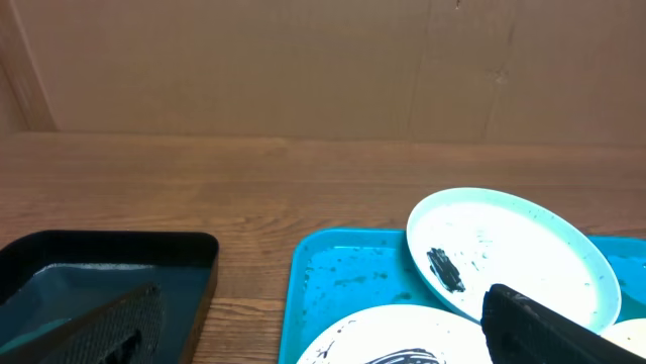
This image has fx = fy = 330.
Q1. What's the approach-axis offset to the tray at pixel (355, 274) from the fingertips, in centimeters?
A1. 17.9 cm

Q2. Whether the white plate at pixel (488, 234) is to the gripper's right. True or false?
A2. true

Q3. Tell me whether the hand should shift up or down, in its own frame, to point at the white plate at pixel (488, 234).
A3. down

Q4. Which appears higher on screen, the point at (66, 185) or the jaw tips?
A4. the point at (66, 185)

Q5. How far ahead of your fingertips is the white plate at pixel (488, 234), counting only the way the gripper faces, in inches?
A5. 8.8 in

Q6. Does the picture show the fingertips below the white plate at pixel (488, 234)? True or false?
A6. true

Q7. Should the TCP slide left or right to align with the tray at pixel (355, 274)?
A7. right

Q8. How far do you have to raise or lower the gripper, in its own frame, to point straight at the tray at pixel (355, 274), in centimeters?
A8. 15.0 cm down

